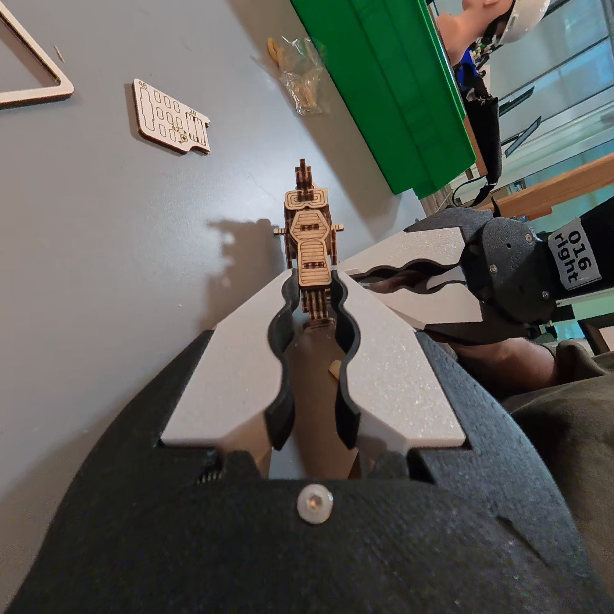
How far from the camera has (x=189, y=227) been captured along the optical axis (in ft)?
0.453

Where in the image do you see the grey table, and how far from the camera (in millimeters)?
[93, 254], 106 millimeters

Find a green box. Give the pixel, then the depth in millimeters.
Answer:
(371, 64), 305 millimeters

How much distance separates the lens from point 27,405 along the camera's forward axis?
85mm

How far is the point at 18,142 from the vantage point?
3.86 inches

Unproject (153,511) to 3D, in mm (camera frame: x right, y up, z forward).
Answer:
(-25, -34, 51)

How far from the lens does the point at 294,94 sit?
243 mm

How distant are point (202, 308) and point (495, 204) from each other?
7.966 ft

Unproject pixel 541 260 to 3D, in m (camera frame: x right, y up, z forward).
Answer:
(0.159, 0.032, 0.192)

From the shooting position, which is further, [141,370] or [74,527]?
[141,370]

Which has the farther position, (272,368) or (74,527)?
(272,368)

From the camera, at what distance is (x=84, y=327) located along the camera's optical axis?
9.9 cm

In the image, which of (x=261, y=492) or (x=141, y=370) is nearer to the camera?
(x=261, y=492)

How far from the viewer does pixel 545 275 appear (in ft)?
0.625

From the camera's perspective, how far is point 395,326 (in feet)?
0.315

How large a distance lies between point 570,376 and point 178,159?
1.229 feet

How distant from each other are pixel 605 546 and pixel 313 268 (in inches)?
7.94

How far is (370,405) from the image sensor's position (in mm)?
71

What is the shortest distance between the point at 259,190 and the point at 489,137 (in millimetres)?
1554
